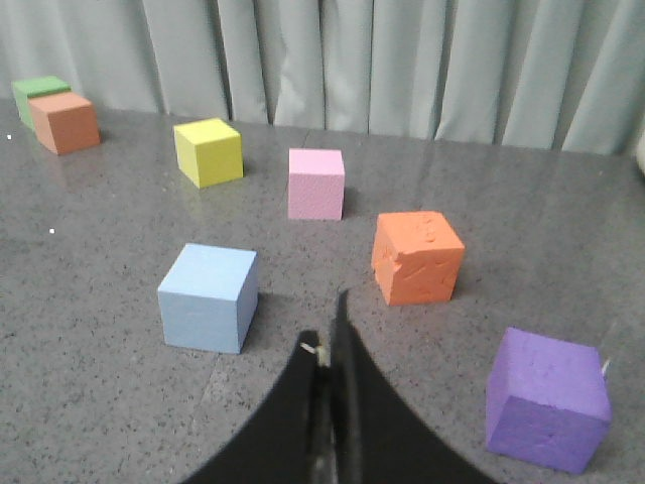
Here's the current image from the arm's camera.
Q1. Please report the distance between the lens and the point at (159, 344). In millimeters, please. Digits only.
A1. 396

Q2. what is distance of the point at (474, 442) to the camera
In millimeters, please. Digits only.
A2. 336

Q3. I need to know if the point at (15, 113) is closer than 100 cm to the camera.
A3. Yes

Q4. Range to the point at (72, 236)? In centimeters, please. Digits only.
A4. 50.9

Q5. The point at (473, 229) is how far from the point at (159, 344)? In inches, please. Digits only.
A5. 13.8

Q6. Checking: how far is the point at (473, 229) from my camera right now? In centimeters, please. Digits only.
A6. 55.5

